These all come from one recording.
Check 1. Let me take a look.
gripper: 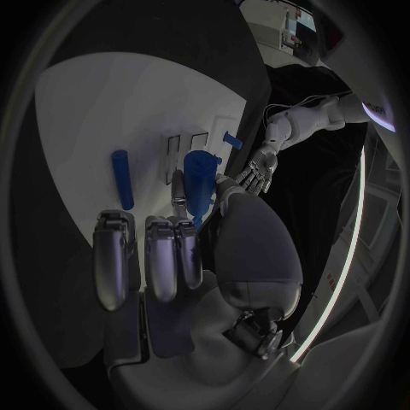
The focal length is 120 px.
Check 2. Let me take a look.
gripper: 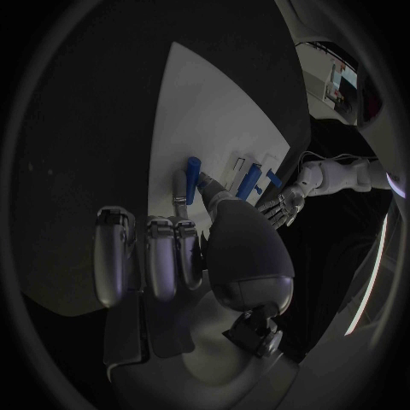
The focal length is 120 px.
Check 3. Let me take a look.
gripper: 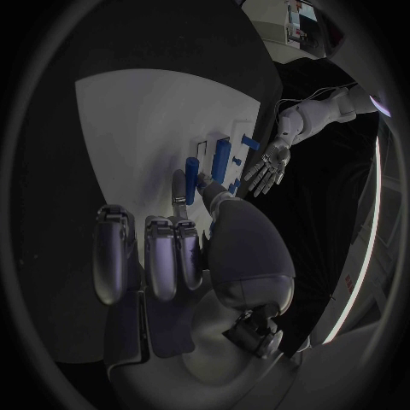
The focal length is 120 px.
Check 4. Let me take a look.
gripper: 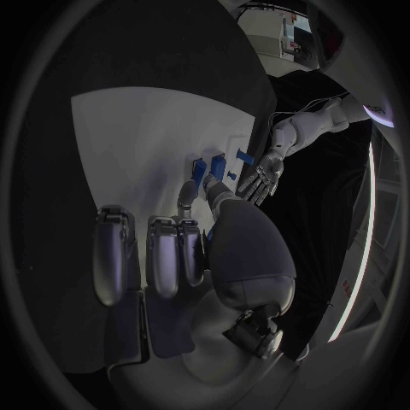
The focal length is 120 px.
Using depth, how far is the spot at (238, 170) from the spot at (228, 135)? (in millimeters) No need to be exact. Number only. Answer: 147
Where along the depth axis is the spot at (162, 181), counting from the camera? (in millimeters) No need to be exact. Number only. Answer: 138
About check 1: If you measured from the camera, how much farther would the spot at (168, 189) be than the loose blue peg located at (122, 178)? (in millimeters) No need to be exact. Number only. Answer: 85
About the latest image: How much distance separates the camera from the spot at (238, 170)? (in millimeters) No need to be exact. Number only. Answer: 348
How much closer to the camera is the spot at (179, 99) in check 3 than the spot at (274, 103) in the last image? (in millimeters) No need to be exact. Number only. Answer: 358
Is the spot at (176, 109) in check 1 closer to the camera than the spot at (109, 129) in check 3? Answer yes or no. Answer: no
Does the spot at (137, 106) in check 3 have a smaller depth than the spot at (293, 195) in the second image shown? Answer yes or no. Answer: yes
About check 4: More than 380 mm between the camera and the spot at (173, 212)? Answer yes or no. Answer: no
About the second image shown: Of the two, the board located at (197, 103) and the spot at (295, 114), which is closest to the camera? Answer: board located at (197, 103)
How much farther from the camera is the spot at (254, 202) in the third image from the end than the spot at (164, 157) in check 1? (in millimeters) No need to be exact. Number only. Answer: 246
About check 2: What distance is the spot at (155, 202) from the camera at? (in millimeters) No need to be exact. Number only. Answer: 137
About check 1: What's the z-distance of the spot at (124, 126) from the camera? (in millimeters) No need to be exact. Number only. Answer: 76
